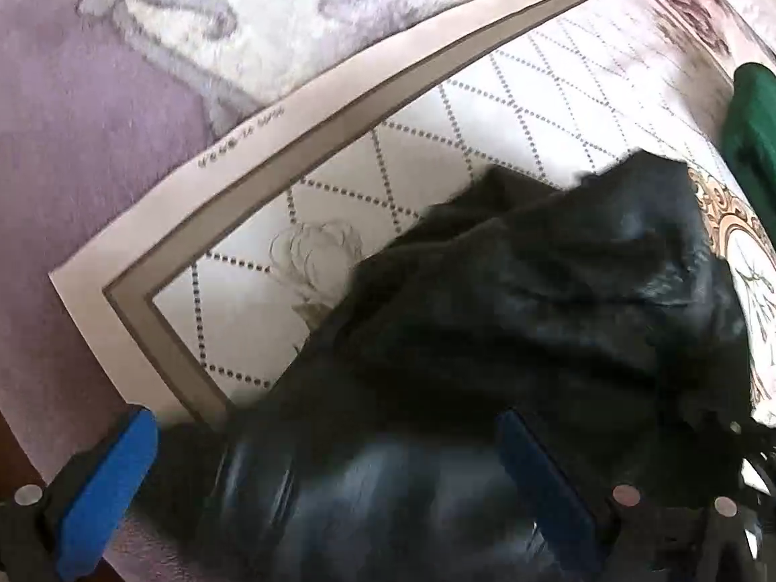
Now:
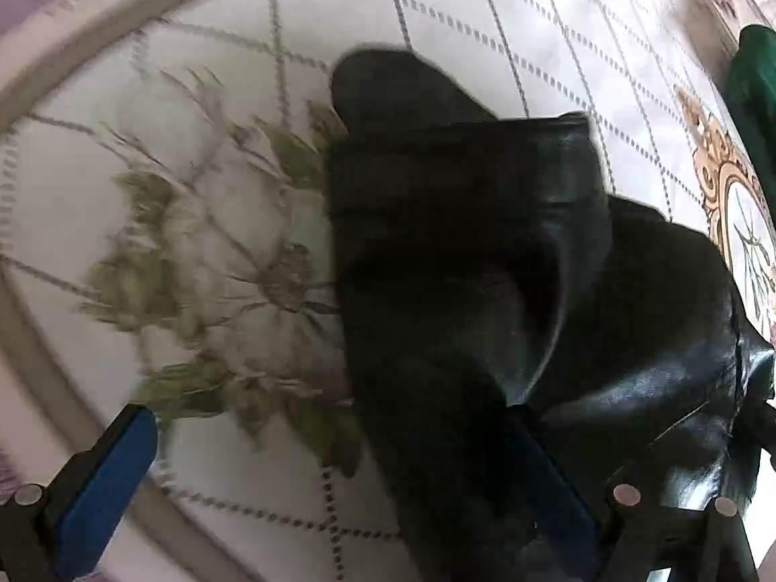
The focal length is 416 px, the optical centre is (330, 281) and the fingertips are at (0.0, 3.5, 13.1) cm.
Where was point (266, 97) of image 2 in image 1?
[391, 244]
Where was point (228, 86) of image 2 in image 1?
[361, 234]
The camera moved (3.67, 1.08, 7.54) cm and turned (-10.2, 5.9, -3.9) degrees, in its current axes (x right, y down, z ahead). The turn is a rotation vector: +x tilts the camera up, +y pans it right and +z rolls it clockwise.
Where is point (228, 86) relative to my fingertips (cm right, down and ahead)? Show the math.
In image 1: (361, 234)
Lens distortion: too large to triangulate
Depth ≈ 14.0 cm
Right of the camera ≈ -3.8 cm
Down from the camera ≈ -7.3 cm
From the fingertips = (right, down, depth) - fingertips = (-3.8, -7.3, 14.0) - (0.0, 3.5, 13.1) = (-3.8, -10.8, 0.9) cm
Between the fingers? no
